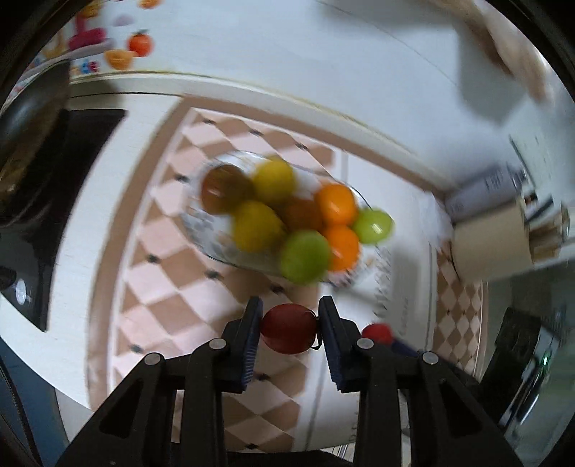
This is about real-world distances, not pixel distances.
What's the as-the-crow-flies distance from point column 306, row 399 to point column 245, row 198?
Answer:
Around 28.0 centimetres, point to point.
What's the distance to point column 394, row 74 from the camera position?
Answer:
Depth: 22.9 centimetres.
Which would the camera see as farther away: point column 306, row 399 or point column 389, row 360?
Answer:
point column 306, row 399
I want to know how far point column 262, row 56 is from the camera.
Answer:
24.1 centimetres from the camera.
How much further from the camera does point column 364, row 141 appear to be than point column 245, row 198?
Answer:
13.0 centimetres more distance.
